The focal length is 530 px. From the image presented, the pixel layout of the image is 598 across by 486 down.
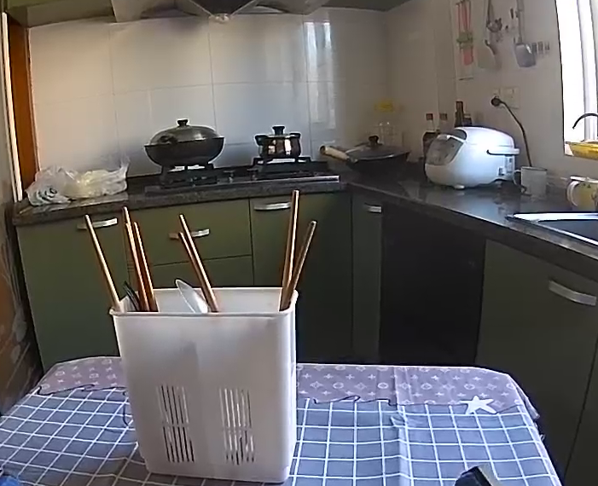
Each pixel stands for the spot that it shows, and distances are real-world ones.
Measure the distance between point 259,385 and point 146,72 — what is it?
218.0cm

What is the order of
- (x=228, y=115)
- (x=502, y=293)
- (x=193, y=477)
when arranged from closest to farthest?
(x=193, y=477), (x=502, y=293), (x=228, y=115)

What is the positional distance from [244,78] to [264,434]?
2.207m

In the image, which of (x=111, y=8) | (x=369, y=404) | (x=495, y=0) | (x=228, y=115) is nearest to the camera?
(x=369, y=404)

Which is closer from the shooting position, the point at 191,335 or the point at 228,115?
the point at 191,335

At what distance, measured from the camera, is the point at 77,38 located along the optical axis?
7.047ft

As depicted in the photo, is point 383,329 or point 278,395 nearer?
point 278,395

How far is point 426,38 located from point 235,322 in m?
2.209

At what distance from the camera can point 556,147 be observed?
1646 millimetres

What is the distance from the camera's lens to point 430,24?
2.196 metres

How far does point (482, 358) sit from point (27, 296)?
1678 mm

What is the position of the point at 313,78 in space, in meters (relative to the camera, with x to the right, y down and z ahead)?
(0.084, -0.801, 2.477)

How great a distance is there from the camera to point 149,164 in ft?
7.656

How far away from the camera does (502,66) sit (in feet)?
6.094

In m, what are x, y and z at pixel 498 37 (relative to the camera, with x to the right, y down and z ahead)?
(0.784, -0.817, 1.841)

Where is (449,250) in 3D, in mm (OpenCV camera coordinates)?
(404, 10, 1381)

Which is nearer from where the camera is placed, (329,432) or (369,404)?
(329,432)

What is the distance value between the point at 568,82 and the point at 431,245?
791mm

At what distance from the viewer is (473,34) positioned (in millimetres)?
1985

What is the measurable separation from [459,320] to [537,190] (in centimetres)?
63.5

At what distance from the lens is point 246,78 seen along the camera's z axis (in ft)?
7.850

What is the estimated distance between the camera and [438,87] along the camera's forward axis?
2201 millimetres

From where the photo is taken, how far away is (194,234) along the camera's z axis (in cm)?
191.3
